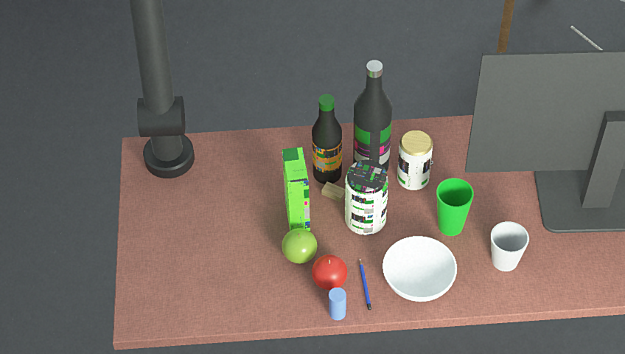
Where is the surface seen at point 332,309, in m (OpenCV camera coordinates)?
(0.037, 0.248, 2.075)

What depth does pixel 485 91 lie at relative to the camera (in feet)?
6.52

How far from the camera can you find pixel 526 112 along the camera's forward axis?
2.04m

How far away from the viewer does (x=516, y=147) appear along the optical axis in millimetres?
2117

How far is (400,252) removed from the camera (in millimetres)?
2162

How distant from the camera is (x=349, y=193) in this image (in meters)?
2.13

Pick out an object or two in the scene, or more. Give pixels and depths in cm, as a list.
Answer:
- block [333,192]: 226.5 cm

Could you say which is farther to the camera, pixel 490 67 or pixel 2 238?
pixel 2 238

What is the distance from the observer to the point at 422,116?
10.688 feet

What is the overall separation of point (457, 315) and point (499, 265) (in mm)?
133

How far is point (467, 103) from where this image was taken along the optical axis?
3.28 meters

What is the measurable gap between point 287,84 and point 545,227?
130.7cm

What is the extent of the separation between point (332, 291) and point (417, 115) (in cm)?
129.0

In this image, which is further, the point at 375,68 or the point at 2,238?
the point at 2,238

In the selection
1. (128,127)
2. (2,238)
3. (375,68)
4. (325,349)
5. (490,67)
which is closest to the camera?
(490,67)

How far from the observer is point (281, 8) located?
354.1 centimetres

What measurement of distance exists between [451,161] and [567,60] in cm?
45.9

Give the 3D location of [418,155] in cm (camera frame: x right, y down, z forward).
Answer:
(20.9, -4.3, 218.6)
